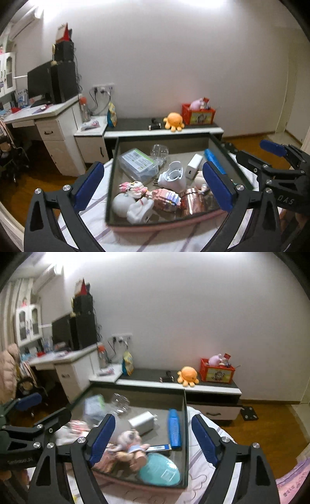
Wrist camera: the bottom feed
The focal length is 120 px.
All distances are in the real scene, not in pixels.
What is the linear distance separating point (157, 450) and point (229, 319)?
4.277 feet

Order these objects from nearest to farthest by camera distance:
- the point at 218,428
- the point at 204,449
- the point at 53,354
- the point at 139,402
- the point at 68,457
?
the point at 68,457, the point at 204,449, the point at 218,428, the point at 139,402, the point at 53,354

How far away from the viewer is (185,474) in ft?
0.417

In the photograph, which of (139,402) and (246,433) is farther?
(246,433)

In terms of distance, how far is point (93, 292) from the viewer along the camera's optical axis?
0.955m

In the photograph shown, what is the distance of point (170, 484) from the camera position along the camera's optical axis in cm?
12.6

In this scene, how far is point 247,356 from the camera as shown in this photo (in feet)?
3.379

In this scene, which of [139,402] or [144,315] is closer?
[139,402]

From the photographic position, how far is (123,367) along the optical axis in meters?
1.179

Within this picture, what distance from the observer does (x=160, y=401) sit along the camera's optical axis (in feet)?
1.049

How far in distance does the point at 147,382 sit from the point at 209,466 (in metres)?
0.935

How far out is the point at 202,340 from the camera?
1.076 meters

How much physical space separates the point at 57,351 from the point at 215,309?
1.984 metres

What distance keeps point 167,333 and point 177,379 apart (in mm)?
465

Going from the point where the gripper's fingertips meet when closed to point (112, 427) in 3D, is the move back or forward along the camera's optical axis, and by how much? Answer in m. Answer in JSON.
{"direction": "back", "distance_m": 0.024}

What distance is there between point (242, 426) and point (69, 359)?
1832mm

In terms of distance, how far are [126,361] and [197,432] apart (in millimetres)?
1121

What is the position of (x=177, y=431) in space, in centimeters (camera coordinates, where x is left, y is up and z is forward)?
(-5.3, -9.7, 23.2)

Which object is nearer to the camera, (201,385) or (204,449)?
(204,449)

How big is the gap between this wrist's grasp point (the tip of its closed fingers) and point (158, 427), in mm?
149

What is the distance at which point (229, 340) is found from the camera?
3.300ft

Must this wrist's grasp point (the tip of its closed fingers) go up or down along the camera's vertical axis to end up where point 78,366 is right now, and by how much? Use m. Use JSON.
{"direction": "up", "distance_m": 0.202}

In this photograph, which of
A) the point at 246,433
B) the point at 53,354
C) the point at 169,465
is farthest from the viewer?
the point at 53,354

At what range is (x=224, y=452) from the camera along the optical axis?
0.058 metres

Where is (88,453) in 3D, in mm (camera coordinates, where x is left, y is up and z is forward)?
(43, -45, 61)

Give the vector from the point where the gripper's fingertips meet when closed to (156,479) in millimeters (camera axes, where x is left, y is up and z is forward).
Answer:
(-5, -101, 4)

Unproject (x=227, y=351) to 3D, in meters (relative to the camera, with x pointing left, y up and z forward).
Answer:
(-0.812, 0.364, 1.065)
